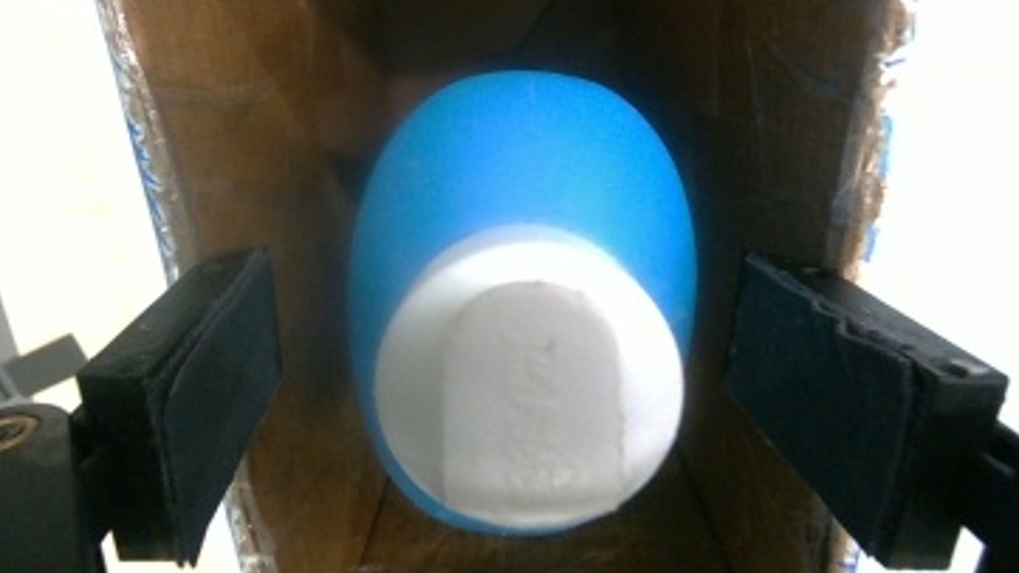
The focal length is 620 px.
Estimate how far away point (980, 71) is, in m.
0.23
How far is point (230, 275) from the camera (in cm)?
8.2
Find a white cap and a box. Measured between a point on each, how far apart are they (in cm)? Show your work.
White cap: pixel (529, 371), depth ~ 5.7 cm
Box: pixel (300, 9), depth ~ 14.8 cm
Gap in the image plane ~ 8.0 cm
Depth gap = 14.8 - 5.7 = 9.1 cm
Distance = sqrt(gap in the image plane**2 + depth gap**2) = sqrt(8.0**2 + 9.1**2) = 12.1 cm
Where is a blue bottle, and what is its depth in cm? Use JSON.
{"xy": [526, 275], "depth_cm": 5.6}
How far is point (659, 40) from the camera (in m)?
0.17
